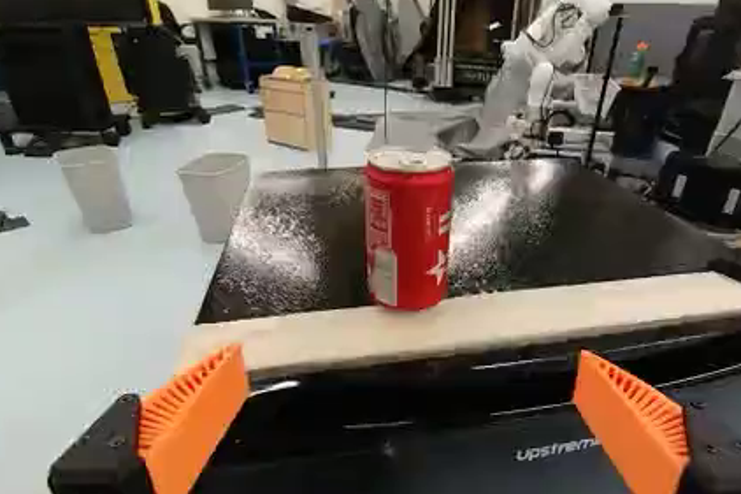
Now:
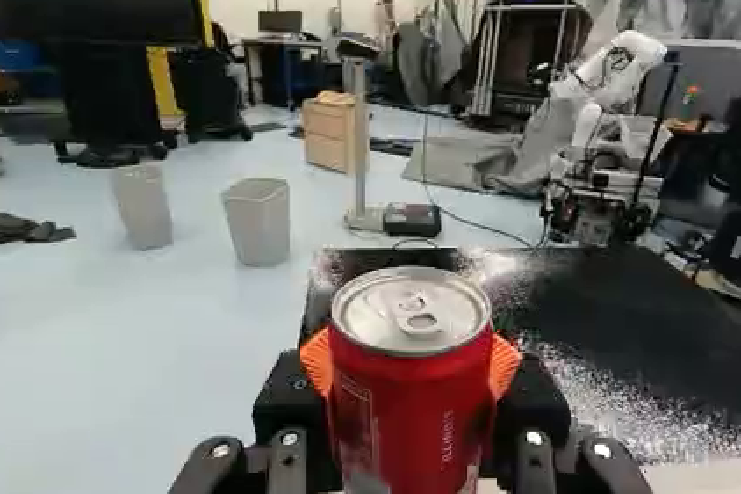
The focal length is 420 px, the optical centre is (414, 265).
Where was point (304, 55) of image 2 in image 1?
[258, 33]
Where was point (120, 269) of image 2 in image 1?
[79, 253]
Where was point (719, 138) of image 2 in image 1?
[665, 91]
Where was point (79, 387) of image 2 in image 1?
[45, 364]
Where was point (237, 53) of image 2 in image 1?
[188, 34]
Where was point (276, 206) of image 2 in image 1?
[236, 180]
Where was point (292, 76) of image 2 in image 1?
[247, 55]
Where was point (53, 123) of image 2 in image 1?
out of view
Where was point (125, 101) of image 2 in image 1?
[71, 86]
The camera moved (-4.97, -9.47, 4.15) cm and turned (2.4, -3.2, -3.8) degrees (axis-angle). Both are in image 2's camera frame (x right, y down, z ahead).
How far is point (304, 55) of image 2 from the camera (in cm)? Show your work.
Same point in image 1: (258, 33)
Lens distortion: small
Without the rotation = (258, 33) rotated by (-2.4, 3.2, 3.8) degrees = (302, 51)
Parallax in y = 51 − 55 = -4 px, too small to triangulate
Depth by eye ≈ 634.6 cm
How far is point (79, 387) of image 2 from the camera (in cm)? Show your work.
Same point in image 1: (45, 364)
Lens distortion: small
Without the rotation = (45, 364) rotated by (-2.4, 3.2, 3.8) degrees = (76, 355)
Parallax in y = 355 − 387 = -32 px
Pixels from centre = 355 − 265 = 90 px
Depth = (focal length × move down − pixels from centre × move ahead) / parallax = (420 × (-9.47) − 90 × 4.15) / (-32) = (-3977.4 − 373.5) / (-32) = -4350.9 / (-32) = 136.0 cm
